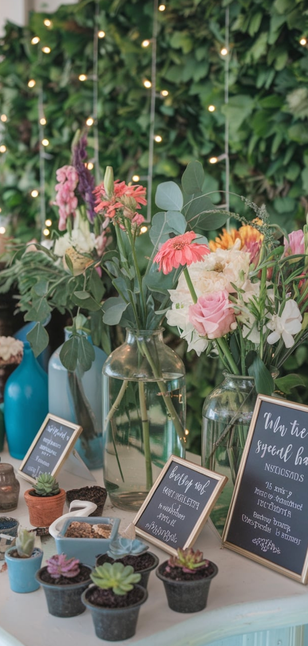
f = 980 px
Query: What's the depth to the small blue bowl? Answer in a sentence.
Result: The small blue bowl sits about 1.24 m away.
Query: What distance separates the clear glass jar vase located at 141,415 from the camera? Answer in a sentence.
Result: It's 1.45 m away.
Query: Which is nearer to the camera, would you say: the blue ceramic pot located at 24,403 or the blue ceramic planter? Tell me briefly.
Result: The blue ceramic planter, by the look of it.
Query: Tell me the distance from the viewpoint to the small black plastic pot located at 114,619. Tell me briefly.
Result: Somewhere near 1.11 m.
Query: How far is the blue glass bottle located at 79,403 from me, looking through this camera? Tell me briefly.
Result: 1.64 m.
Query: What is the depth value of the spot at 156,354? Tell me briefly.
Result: Roughly 1.45 m from the viewpoint.
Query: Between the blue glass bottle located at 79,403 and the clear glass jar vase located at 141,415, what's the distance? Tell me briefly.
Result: Best guess: 0.22 m.
